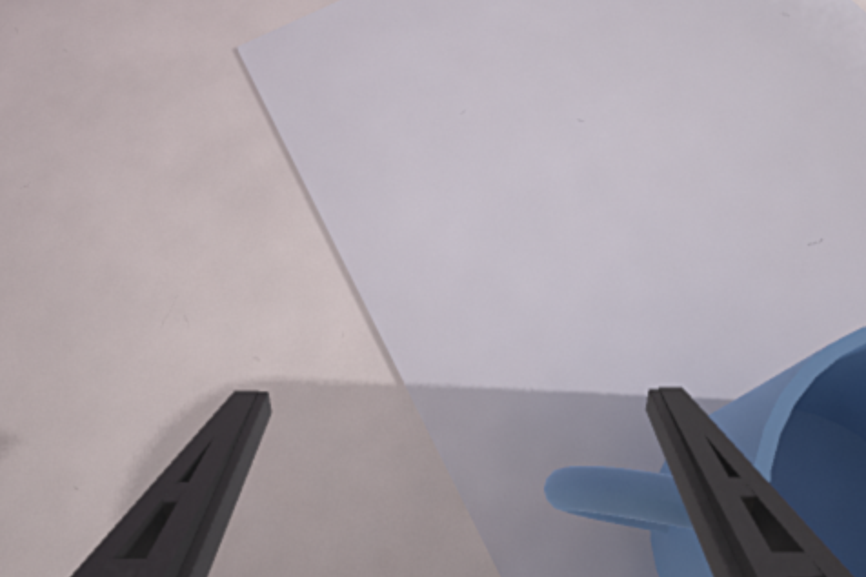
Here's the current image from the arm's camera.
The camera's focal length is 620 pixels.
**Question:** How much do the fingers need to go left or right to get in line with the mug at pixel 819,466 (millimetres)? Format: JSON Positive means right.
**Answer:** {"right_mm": 117}

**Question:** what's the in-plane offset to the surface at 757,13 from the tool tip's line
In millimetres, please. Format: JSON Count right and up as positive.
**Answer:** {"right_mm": 139, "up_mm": 43}

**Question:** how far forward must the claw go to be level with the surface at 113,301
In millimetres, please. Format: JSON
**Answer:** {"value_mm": 133}

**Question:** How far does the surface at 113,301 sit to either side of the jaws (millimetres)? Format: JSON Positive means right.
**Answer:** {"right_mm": -140}

